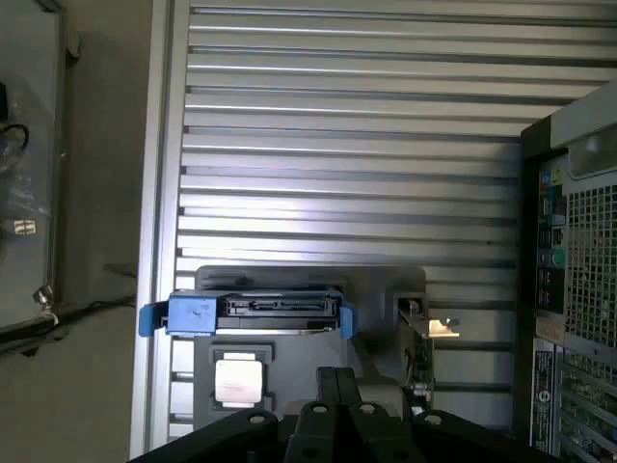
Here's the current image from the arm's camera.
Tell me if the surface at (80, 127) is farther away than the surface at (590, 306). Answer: yes
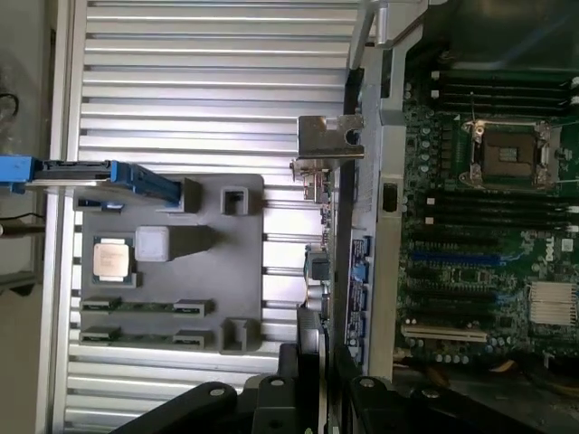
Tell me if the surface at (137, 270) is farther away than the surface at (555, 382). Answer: yes
